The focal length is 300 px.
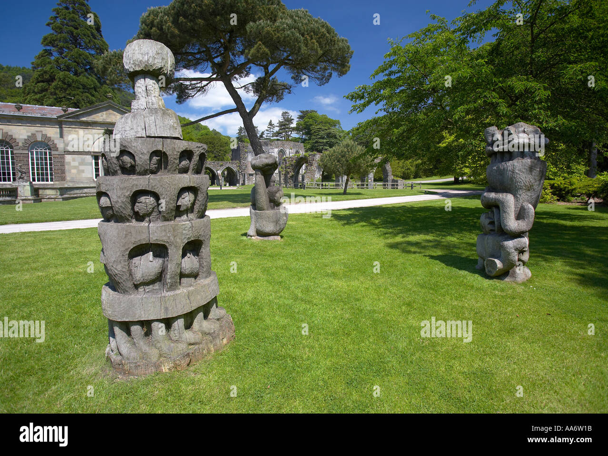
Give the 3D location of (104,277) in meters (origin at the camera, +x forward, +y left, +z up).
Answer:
(5.72, 3.77, -0.94)

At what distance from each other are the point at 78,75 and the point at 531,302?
140 feet

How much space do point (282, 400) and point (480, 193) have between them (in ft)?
93.3

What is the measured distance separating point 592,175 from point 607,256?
19.9m

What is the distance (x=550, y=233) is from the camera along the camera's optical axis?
9222 mm

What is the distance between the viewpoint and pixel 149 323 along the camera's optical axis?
314 centimetres

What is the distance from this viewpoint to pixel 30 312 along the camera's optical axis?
4288 millimetres

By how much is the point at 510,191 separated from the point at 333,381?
4.51m

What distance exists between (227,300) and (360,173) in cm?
2034

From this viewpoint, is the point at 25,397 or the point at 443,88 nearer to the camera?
the point at 25,397

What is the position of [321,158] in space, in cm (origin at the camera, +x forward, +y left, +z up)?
(2488, -142, 573)

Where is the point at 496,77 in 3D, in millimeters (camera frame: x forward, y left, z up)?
(8672, -5565, 4342)

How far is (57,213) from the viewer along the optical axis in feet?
45.2

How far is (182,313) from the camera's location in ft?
10.4

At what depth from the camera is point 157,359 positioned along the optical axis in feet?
10.1

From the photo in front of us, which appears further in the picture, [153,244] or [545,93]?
[545,93]

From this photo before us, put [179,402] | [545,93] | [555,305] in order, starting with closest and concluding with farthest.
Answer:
1. [179,402]
2. [555,305]
3. [545,93]

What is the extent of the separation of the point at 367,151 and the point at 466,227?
15.5 feet

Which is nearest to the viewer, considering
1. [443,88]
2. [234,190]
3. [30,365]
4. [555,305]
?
[30,365]

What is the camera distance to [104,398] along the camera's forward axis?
2.73 m

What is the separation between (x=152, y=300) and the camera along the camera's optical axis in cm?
304

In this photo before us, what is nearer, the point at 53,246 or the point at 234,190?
the point at 53,246

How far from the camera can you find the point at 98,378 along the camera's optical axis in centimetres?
299
